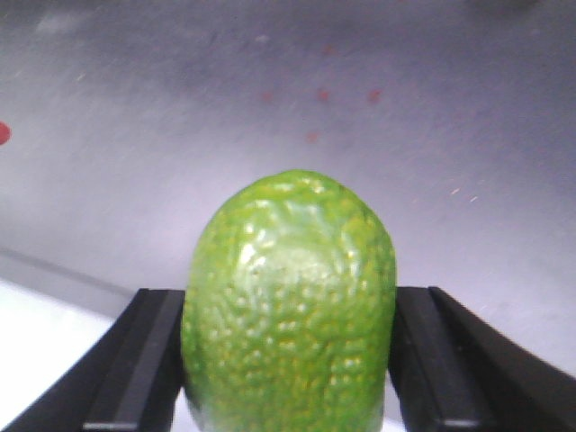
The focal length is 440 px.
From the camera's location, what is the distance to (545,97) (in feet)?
1.372

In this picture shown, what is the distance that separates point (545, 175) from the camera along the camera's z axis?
39.4 cm

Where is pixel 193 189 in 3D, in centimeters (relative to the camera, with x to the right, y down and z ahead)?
(-9.3, -1.2, 44.1)

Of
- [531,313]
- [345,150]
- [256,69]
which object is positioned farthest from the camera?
[256,69]

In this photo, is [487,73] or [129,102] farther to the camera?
[129,102]

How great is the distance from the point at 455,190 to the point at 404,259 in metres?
0.079

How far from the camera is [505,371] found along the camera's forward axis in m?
0.081

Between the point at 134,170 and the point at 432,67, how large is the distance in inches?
12.51

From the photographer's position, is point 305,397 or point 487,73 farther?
point 487,73

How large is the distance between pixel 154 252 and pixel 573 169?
386 millimetres

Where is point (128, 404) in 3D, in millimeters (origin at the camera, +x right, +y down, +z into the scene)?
(-29, 38, 83)

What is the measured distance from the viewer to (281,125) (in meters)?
0.448

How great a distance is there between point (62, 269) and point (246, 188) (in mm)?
383

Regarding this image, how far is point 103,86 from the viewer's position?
497 millimetres

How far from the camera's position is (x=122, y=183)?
456 millimetres

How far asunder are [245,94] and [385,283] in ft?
1.273

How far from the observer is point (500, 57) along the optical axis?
43.9 centimetres

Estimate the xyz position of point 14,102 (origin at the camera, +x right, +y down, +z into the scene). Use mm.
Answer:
(-310, -113, 509)

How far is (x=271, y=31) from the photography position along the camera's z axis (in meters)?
0.486

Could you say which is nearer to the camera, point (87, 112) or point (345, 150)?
point (345, 150)

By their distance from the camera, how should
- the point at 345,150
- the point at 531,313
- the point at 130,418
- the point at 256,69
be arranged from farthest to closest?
the point at 256,69, the point at 345,150, the point at 531,313, the point at 130,418

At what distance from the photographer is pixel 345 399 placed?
0.101 meters

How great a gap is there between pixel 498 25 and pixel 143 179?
39.0cm
